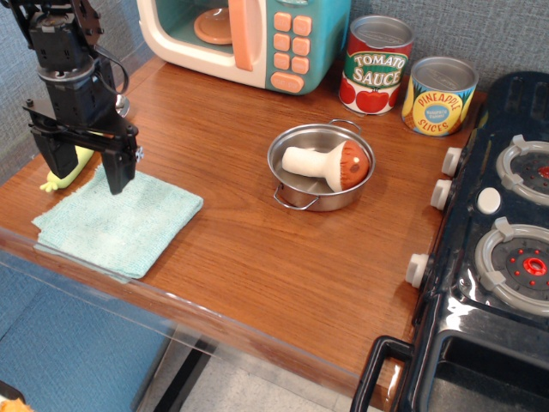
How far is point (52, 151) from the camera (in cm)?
43.7
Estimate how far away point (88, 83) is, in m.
0.391
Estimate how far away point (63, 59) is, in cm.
36.7
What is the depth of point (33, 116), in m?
0.430
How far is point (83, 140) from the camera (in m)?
0.424
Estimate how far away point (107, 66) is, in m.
0.407
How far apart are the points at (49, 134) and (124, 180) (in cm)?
7.0
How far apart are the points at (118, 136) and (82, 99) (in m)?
0.037
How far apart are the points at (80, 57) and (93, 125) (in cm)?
5.6
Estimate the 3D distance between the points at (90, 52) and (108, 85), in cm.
4.2
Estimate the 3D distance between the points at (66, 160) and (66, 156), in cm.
0.3
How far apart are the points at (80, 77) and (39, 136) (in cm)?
8.3
